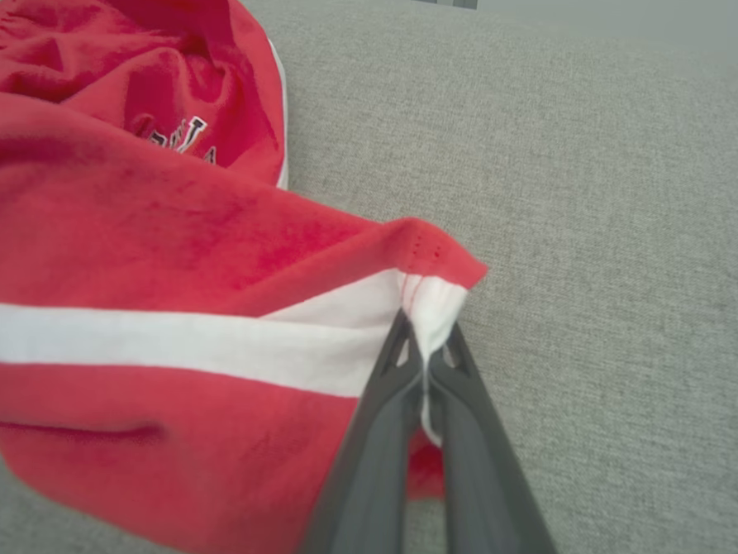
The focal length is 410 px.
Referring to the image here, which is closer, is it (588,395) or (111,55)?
(588,395)

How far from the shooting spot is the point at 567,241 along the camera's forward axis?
0.15 meters

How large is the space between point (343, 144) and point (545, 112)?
0.11 meters

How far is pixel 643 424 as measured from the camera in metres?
0.12

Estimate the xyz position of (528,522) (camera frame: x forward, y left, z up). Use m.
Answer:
(0.052, -0.021, -0.033)

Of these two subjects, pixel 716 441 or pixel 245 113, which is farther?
pixel 245 113

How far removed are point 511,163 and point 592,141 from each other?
0.155ft

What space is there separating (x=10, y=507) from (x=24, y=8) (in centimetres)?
20.1

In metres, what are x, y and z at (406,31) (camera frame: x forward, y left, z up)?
(0.260, -0.024, 0.158)

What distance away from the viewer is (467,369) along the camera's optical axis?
3.20 inches

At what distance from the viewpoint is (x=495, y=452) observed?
2.45 inches

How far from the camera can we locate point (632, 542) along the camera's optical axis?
0.10 m

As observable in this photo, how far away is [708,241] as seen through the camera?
0.499ft

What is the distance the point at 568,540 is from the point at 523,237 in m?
0.10

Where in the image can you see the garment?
(88,248)

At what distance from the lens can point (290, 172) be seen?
0.18m

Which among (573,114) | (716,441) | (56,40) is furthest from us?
(573,114)

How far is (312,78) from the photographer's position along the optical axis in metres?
0.22
